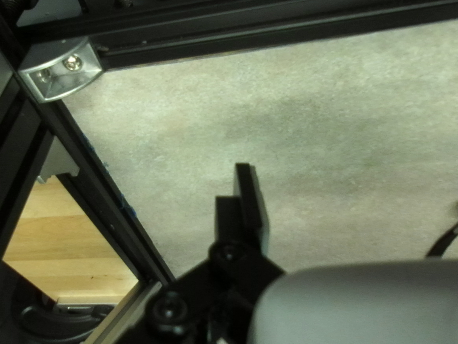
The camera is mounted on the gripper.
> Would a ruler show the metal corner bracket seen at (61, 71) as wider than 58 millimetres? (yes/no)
no
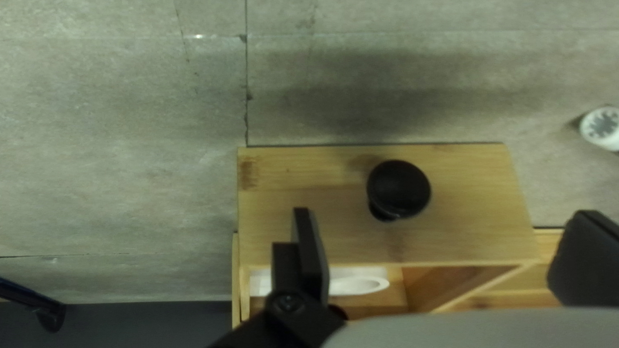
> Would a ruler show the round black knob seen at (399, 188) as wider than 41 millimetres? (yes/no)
no
